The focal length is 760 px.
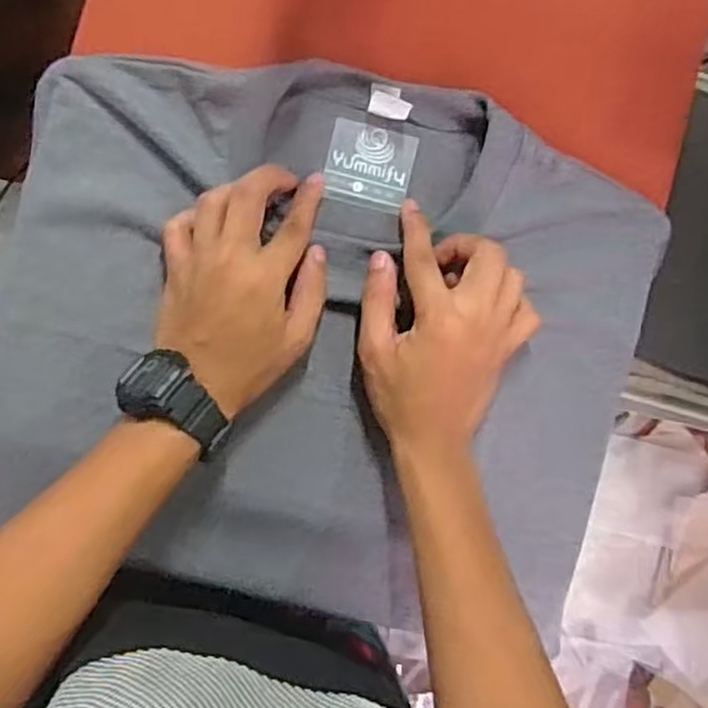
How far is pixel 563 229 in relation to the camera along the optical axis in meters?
0.499

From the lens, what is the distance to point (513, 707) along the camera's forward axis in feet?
1.298

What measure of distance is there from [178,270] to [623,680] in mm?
1374

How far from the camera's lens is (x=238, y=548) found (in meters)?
0.493

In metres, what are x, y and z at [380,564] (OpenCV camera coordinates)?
(0.016, 0.134, 0.509)

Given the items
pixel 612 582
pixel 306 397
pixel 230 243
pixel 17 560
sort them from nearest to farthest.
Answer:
1. pixel 17 560
2. pixel 230 243
3. pixel 306 397
4. pixel 612 582

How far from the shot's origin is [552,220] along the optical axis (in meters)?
0.497

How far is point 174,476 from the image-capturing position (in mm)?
413

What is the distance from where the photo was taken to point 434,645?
16.92 inches

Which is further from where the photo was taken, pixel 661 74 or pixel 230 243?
pixel 661 74

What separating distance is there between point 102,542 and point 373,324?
0.633ft

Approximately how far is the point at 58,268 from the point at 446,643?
0.308 m

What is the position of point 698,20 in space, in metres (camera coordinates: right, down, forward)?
(0.227, -0.222, 0.503)

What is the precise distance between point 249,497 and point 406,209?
0.678 ft

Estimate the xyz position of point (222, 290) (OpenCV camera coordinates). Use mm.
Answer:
(-75, -37, 428)

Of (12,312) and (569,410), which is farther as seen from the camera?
(569,410)

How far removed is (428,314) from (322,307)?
6.8 cm

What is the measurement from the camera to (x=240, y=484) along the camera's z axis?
48.4 cm

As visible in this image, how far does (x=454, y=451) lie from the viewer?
451 mm

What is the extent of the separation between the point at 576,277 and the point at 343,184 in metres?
0.164

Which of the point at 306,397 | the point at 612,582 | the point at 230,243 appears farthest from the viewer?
the point at 612,582

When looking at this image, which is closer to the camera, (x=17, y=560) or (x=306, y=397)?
(x=17, y=560)

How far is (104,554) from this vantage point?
0.384m
